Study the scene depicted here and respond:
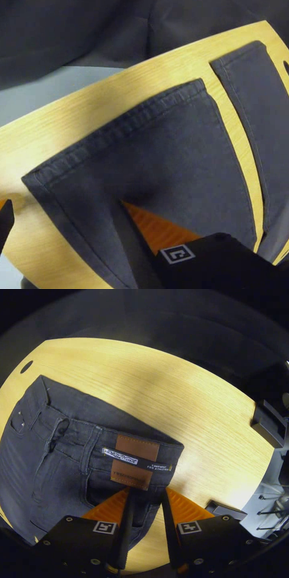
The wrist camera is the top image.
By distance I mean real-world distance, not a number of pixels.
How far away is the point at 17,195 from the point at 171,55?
222 mm

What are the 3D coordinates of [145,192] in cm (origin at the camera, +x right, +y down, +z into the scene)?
(0.3, 4.8, 17.5)

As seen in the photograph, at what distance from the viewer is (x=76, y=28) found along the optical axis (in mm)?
538

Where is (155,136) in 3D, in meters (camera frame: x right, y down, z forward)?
(0.010, -0.008, 0.178)

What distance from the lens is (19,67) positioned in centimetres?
60.5

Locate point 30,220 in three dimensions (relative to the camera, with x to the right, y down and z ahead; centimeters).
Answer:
(-9.2, 8.2, 14.2)

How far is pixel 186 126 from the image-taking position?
19.2 centimetres

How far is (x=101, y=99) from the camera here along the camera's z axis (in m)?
0.16

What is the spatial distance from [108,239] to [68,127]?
0.403 ft

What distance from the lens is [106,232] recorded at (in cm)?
16.1

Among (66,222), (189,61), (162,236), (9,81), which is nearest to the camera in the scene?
(162,236)

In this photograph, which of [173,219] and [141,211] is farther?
[173,219]

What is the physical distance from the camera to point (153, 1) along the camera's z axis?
0.52 m

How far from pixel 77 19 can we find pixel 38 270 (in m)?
0.71

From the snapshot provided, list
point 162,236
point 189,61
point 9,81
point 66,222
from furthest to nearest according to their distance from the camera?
1. point 9,81
2. point 189,61
3. point 66,222
4. point 162,236

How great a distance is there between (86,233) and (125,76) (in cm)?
16.7

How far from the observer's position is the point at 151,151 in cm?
17.7

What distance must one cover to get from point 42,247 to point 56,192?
73 mm

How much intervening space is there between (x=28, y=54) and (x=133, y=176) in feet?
2.24

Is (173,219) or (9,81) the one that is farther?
(9,81)

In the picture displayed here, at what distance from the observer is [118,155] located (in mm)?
165

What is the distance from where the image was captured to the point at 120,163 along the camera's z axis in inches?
6.50

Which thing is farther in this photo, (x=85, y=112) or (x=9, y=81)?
(x=9, y=81)
